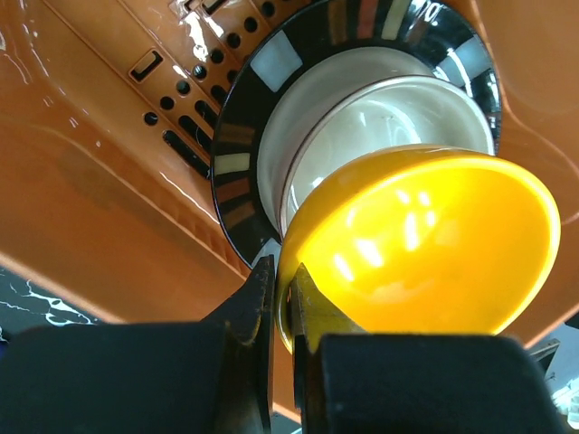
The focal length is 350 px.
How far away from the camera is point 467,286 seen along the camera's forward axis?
0.529ft

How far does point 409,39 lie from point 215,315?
0.715 feet

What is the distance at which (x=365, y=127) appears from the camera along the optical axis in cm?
24.2

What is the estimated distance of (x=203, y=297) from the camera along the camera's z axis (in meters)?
0.211

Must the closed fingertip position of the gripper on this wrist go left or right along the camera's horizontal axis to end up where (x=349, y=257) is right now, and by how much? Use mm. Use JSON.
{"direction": "right", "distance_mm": 30}

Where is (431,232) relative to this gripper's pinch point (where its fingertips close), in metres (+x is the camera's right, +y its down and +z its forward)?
(0.067, -0.013, 0.015)

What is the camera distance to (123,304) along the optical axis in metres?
0.155

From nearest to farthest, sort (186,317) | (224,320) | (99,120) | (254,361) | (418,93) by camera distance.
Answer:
(254,361) → (224,320) → (186,317) → (418,93) → (99,120)

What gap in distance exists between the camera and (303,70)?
215 mm

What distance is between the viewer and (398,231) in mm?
166

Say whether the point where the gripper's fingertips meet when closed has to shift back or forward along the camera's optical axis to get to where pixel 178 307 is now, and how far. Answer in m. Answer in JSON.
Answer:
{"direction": "forward", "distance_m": 0.035}

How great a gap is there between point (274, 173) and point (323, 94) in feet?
0.185

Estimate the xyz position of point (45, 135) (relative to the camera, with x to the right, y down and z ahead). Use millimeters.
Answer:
(-130, -45, 185)

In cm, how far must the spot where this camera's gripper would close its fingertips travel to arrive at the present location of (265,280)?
3.9

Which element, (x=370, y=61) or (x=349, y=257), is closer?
(x=349, y=257)

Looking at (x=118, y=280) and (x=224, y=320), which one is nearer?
(x=224, y=320)

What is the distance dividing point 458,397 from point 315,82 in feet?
0.686

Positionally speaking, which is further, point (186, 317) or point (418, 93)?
point (418, 93)

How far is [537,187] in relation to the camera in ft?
0.394

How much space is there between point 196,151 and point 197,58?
0.216 ft

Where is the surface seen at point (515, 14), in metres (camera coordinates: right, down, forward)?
(0.135, -0.124, 0.210)

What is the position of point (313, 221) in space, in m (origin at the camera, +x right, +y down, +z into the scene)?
(0.007, 0.001, 0.113)

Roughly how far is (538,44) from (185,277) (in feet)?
0.840

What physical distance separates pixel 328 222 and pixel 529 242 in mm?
91

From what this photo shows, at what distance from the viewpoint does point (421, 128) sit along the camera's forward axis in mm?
235

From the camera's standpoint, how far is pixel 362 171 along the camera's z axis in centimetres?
11.5

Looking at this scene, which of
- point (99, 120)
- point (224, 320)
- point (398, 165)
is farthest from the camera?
point (99, 120)
